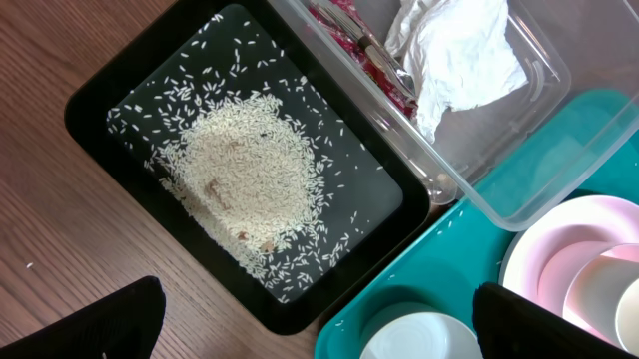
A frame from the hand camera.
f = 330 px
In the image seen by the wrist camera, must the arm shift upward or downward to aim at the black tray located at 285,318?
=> down
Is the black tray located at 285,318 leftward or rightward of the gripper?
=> left
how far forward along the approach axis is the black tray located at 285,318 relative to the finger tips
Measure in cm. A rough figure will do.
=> 15
